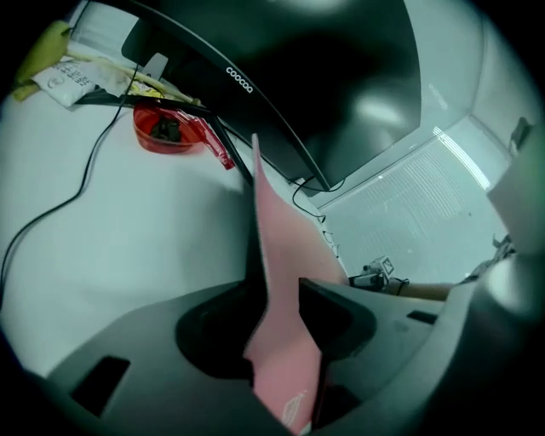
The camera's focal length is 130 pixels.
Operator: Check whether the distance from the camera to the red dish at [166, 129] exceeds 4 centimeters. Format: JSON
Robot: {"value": true}
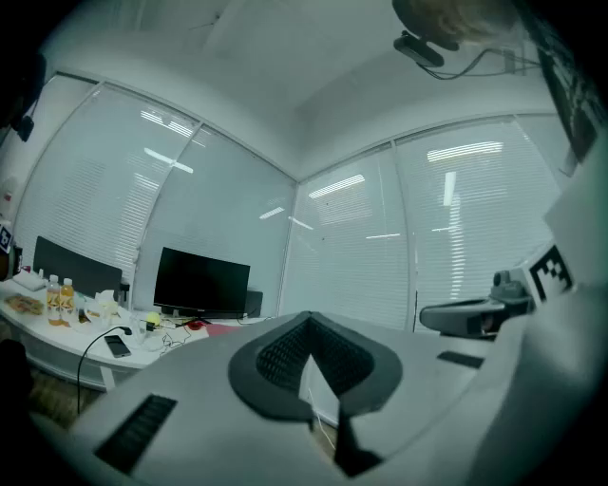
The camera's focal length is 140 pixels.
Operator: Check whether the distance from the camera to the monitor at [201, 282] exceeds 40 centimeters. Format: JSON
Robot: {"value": true}
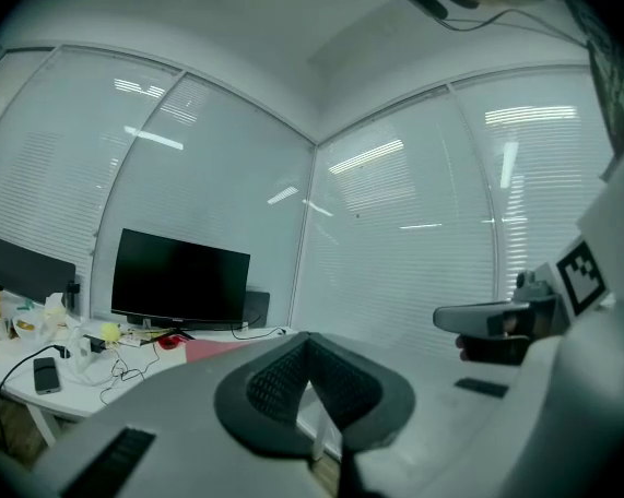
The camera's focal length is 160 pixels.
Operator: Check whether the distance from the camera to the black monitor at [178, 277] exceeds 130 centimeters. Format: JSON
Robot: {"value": false}
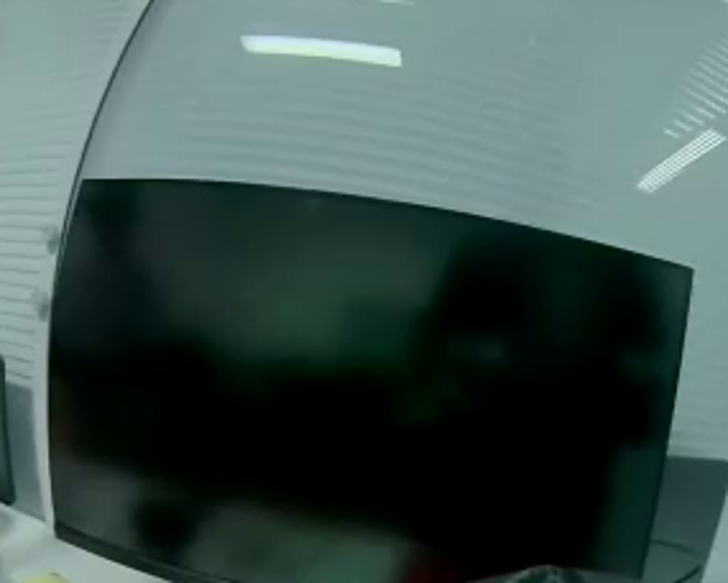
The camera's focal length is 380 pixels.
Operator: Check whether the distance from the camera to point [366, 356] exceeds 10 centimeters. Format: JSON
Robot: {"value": true}
